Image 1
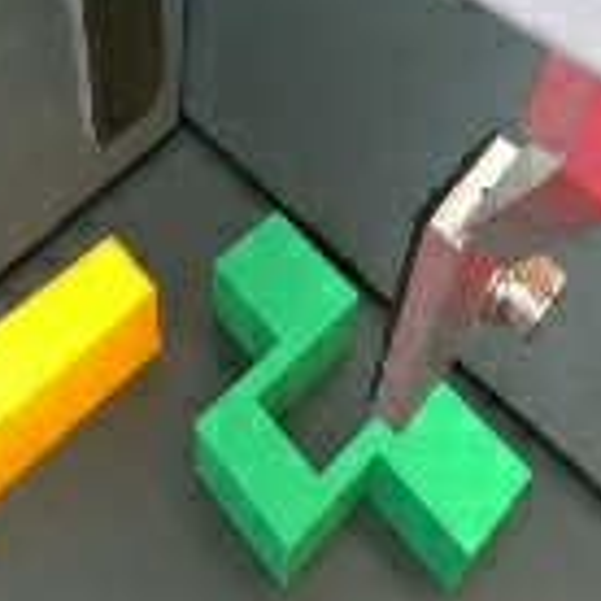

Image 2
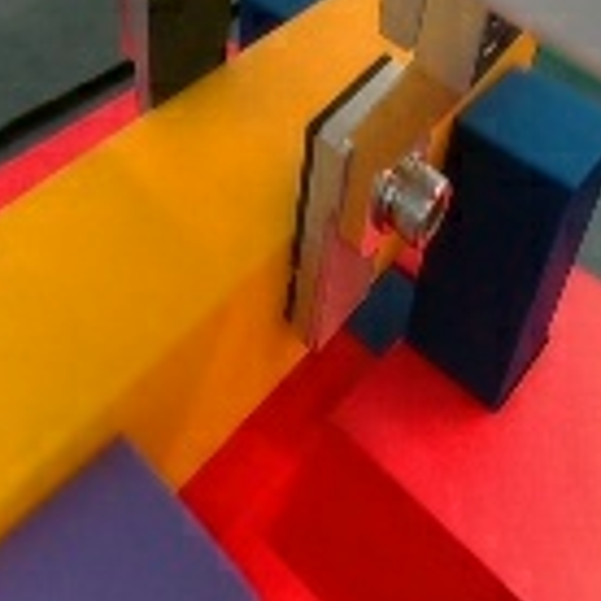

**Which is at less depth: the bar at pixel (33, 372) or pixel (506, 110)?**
The bar at pixel (33, 372).

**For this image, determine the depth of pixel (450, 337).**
19.4 cm.

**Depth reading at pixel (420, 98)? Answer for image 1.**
35.4 cm.

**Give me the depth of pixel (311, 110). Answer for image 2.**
14.8 cm.

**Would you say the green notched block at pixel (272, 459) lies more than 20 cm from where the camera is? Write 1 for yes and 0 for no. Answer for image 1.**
1

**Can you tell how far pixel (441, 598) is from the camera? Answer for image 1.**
30.6 cm.

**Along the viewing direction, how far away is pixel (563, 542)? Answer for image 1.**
32.8 cm.

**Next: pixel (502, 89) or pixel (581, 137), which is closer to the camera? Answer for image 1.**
Pixel (581, 137).

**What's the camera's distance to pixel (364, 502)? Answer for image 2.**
18.6 cm.

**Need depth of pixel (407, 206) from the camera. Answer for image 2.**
11.3 cm.

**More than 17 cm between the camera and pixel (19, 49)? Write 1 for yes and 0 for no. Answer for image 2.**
1

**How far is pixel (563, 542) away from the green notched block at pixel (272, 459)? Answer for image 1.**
14.1 cm.

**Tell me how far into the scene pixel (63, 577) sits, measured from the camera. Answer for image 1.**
28.7 cm.

